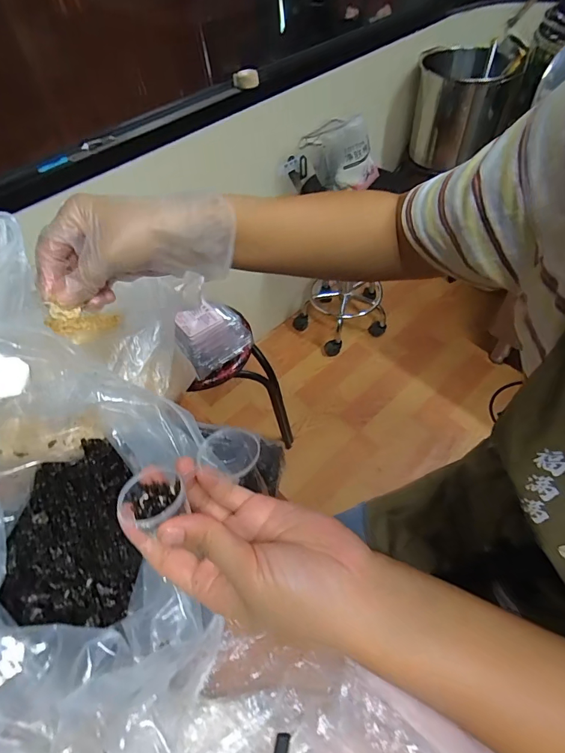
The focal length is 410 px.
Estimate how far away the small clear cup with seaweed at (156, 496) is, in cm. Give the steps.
Edges: (117, 501), (187, 501)
Real size ≈ 4.2 cm
Size in pixels = 187 − 117 = 70 px
Depth = focal length × real size ÷ size in pixels = 410 × 4.2 ÷ 70 = 24.6 cm
